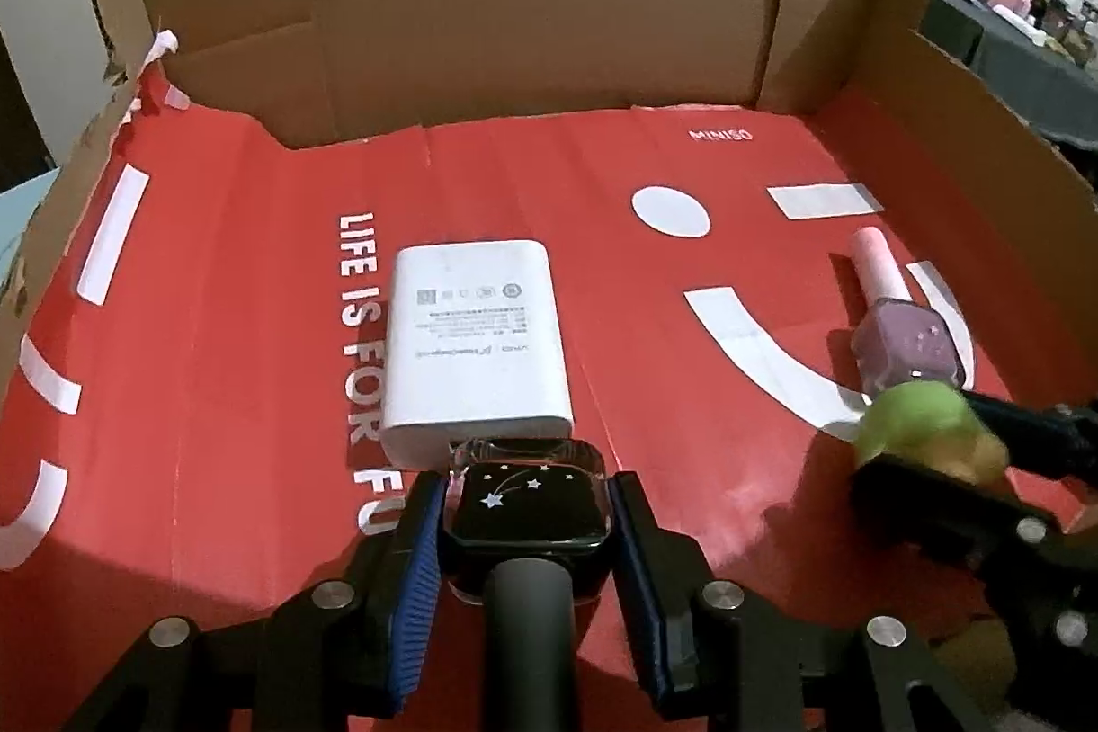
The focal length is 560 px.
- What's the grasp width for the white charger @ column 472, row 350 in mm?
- Around 43 millimetres
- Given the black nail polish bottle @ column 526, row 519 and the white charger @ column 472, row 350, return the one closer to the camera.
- The black nail polish bottle
